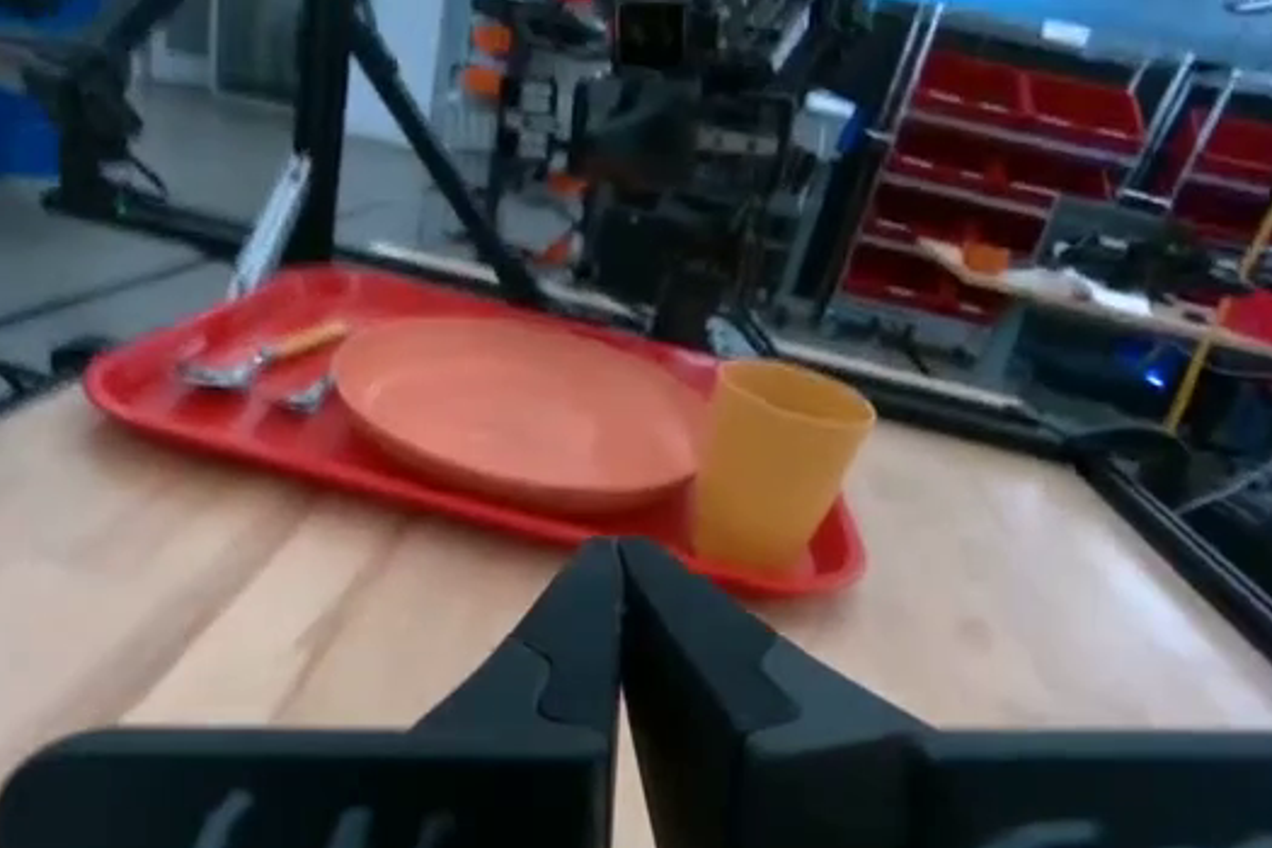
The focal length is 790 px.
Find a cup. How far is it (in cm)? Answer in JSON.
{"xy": [788, 425], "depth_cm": 35.7}
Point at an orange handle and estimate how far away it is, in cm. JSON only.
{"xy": [308, 340], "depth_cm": 56.8}
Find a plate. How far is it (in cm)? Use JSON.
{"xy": [541, 420], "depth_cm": 51.8}
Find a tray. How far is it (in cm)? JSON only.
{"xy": [158, 413], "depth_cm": 44.4}
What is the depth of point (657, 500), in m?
0.449
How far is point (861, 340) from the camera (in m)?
3.442
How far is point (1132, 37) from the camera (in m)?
3.727
